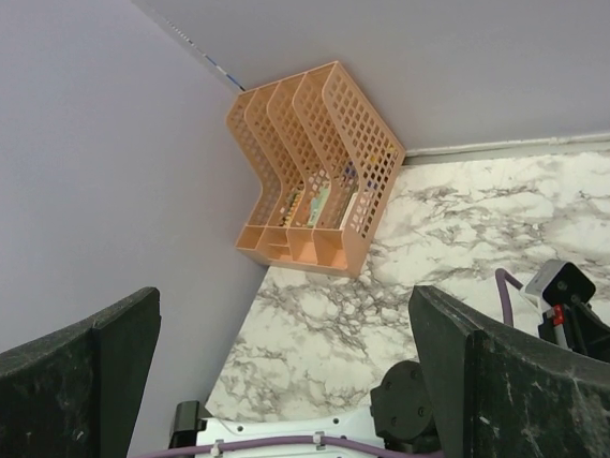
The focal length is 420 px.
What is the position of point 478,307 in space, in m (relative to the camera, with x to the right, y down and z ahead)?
(0.275, 0.124, 0.662)

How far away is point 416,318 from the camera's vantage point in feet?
0.460

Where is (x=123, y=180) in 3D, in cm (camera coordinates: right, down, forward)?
(-36.6, -9.7, 85.2)

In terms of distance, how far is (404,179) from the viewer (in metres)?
0.916

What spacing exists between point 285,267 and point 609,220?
0.642 metres

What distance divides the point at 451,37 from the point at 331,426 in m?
0.584

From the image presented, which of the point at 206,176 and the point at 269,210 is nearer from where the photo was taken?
the point at 206,176

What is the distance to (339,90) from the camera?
0.800 m

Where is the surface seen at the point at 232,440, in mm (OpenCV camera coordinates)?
(-69, 200, 392)

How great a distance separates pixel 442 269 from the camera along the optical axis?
2.430ft

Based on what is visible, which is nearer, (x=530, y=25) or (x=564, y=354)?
(x=564, y=354)

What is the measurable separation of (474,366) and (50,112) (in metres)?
0.867

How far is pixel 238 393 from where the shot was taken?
89.6cm

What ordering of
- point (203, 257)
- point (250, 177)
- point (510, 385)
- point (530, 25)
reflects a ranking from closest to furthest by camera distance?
point (510, 385) → point (530, 25) → point (203, 257) → point (250, 177)

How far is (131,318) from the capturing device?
0.122 meters

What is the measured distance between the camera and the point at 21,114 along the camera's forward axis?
2.398 feet

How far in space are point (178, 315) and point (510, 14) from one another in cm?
83.0

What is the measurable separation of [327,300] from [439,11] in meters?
0.552

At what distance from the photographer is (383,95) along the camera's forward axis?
0.837 m

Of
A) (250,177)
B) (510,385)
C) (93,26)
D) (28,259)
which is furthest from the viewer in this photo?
(250,177)

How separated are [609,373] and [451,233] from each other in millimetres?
732

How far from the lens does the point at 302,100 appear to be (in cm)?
83.5
